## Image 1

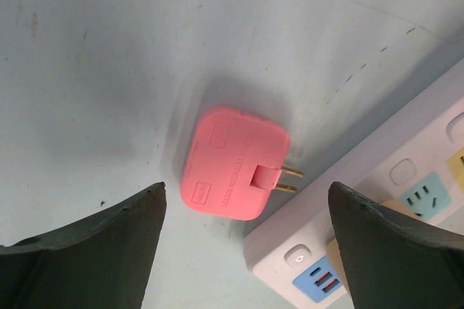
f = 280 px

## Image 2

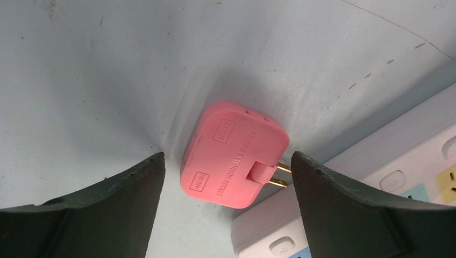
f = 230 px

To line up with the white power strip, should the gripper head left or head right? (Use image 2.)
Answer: Right.
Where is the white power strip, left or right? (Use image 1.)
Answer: Right.
